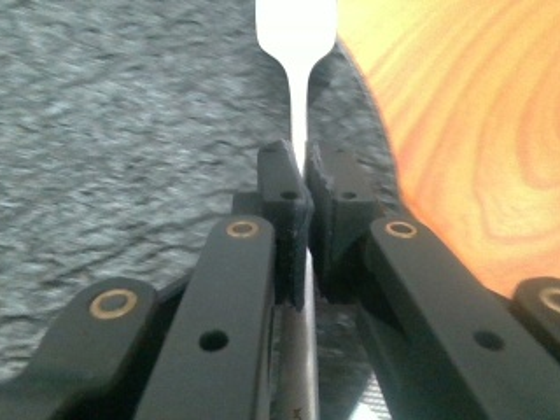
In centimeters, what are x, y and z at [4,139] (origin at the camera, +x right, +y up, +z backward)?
(-8.8, 2.3, -12.0)

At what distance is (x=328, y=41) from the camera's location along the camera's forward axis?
111 mm

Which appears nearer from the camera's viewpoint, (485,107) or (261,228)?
(261,228)

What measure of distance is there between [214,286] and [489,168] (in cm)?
13.6

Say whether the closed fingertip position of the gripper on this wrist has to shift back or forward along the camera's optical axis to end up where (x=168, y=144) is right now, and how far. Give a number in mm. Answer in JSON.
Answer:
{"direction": "forward", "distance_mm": 20}

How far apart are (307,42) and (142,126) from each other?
0.198 ft

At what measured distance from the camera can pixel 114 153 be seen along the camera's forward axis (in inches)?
4.94

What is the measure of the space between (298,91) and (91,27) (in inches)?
2.89

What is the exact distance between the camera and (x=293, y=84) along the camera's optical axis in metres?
0.112

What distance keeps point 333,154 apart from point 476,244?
0.285 ft

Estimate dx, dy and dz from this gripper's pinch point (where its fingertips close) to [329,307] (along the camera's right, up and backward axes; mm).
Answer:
(12, -34, -9)

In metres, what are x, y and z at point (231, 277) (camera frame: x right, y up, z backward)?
(-0.008, -0.012, -0.066)

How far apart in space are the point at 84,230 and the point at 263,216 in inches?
2.75

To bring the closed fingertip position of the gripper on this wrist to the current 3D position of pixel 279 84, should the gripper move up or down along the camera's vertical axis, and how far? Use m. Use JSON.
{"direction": "up", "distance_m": 0.039}

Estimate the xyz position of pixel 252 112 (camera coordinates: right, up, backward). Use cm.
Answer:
(-0.9, 3.3, -13.0)

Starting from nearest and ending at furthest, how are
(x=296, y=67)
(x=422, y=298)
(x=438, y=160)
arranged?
(x=422, y=298) → (x=296, y=67) → (x=438, y=160)

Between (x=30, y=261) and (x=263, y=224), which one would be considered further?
(x=30, y=261)

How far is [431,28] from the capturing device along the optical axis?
15.6 cm

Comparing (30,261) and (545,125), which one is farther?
(545,125)

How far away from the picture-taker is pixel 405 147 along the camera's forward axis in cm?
15.0

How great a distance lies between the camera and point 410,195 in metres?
0.149

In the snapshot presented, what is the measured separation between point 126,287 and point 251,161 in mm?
73

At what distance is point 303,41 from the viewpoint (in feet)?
0.362

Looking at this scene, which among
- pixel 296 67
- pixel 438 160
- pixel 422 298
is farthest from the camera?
pixel 438 160

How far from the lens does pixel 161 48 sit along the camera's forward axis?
0.420 feet

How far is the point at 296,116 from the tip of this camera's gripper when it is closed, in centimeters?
2.3

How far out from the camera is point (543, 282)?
0.218 ft
